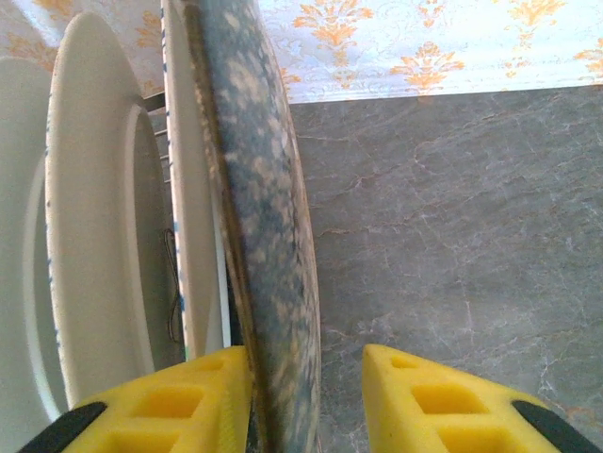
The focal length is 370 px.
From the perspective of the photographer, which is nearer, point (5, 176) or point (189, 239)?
point (189, 239)

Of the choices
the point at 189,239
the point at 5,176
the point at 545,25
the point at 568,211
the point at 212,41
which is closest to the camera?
the point at 212,41

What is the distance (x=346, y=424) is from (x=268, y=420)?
24.8 centimetres

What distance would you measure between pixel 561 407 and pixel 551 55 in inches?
10.37

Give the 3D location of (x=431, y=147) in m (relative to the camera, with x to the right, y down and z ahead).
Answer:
(0.113, -0.068, 0.330)

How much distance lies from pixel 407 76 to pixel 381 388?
31.5cm

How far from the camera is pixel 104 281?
11.5 centimetres

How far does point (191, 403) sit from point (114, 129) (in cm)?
11.6

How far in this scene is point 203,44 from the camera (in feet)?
0.20

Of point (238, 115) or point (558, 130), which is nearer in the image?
point (238, 115)

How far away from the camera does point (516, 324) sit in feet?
0.90

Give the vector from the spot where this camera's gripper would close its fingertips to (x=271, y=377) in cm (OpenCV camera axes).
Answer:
(-0.6, -0.8, -2.9)

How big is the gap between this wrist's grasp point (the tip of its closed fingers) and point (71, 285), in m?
0.07

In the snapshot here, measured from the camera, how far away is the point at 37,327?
0.15m

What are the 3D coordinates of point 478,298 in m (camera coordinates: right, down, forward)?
(0.134, 0.058, 0.285)

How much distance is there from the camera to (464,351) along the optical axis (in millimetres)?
276

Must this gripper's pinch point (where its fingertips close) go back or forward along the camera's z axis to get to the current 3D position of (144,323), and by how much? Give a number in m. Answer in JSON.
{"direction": "forward", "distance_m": 0.049}

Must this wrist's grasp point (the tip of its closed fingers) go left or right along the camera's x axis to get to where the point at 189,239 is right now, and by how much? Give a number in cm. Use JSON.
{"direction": "left", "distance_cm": 3.0}

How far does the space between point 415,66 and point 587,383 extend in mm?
273

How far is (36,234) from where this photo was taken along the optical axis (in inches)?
6.19

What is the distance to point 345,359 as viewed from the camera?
295mm

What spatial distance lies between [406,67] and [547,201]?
16.1 centimetres

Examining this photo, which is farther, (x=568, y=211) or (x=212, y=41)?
(x=568, y=211)

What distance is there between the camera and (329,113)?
0.37 m

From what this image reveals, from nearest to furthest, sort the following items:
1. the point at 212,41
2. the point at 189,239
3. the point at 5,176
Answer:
the point at 212,41
the point at 189,239
the point at 5,176

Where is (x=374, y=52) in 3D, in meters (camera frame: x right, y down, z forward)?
(0.058, -0.142, 0.305)

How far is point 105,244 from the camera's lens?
0.12 metres
